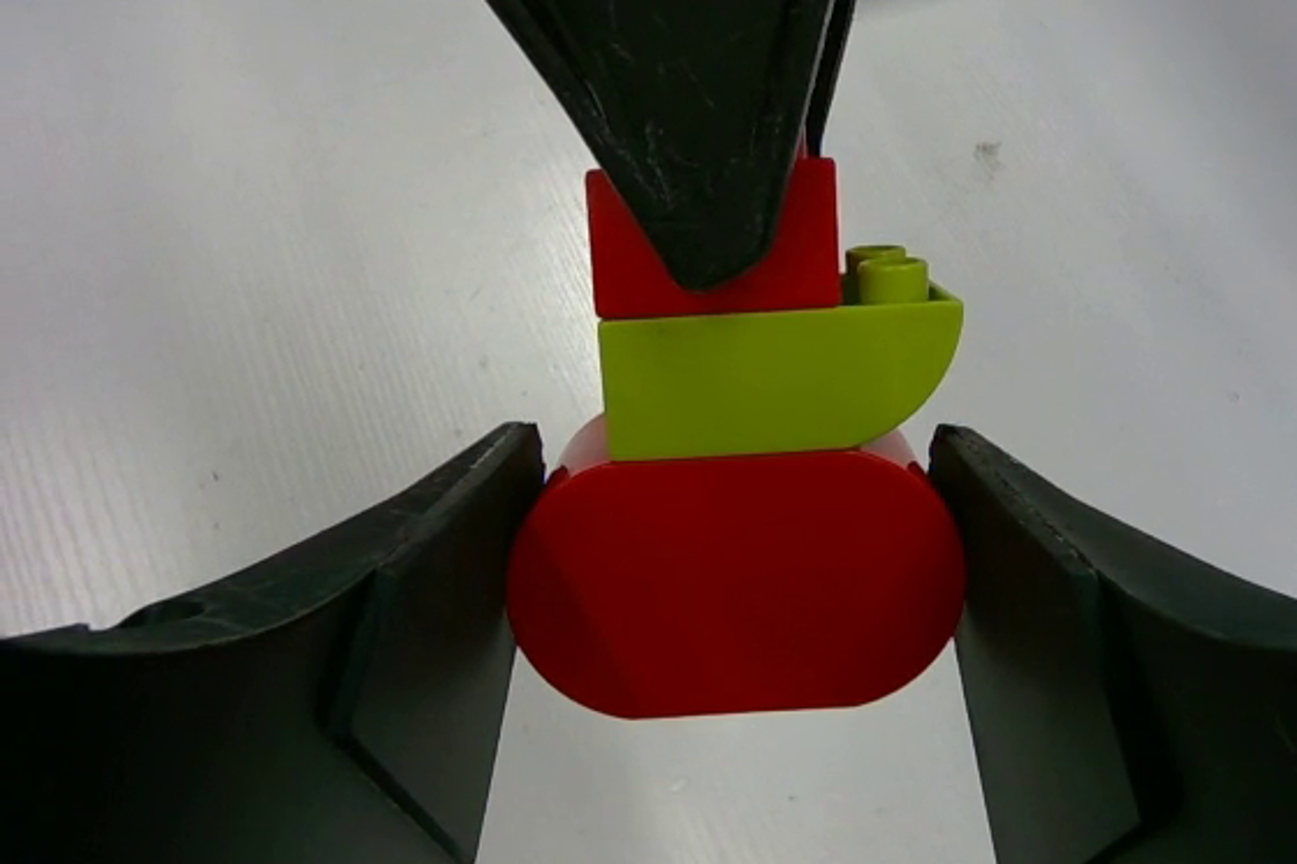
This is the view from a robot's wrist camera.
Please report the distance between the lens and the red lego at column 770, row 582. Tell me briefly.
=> The distance between the lens and the red lego at column 770, row 582 is 12.1 centimetres.
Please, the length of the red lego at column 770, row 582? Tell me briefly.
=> The estimate for the length of the red lego at column 770, row 582 is 6.0 centimetres.
